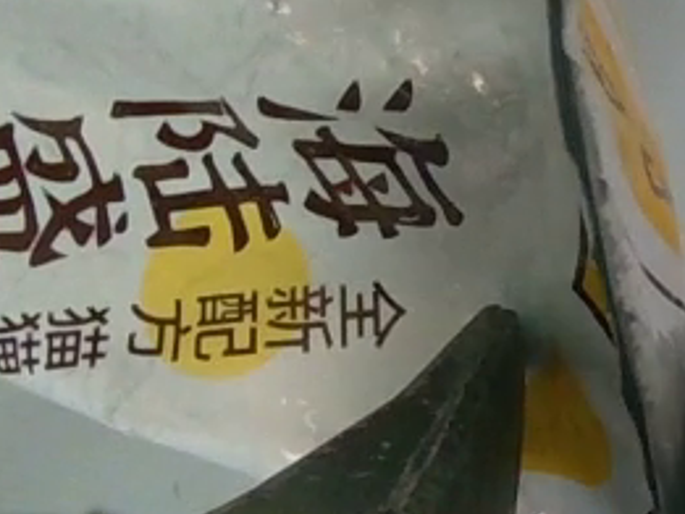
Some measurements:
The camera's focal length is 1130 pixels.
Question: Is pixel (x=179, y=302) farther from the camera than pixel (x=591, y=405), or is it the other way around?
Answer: pixel (x=179, y=302)

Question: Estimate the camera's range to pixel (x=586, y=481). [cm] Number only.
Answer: 13.0

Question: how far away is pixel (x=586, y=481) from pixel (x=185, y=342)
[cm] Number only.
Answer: 6.3

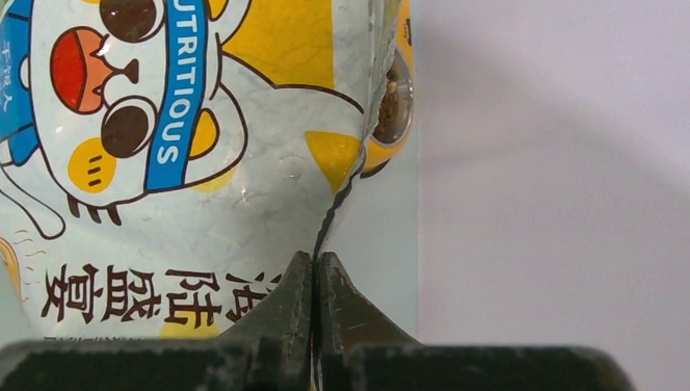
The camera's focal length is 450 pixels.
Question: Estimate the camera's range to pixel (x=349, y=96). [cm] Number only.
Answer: 16.2

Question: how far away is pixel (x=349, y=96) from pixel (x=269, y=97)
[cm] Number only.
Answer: 3.0

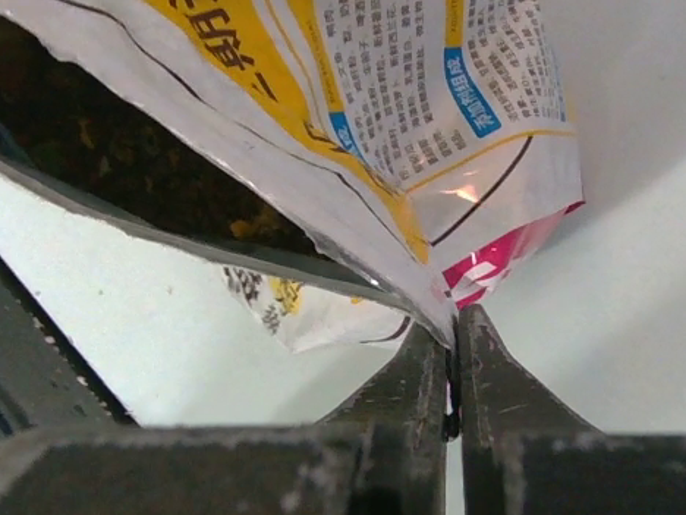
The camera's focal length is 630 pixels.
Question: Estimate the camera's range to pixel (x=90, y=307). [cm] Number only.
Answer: 42.8

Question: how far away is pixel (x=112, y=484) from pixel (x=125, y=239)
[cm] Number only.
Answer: 40.4

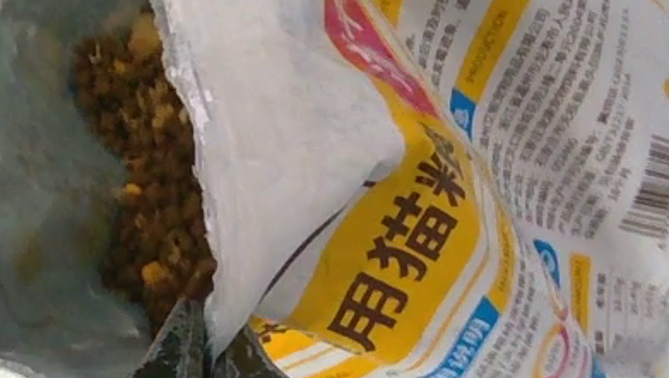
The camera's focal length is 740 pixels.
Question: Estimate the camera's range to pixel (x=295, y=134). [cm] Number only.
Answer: 13.5

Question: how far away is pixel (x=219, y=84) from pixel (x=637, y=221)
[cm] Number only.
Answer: 16.9

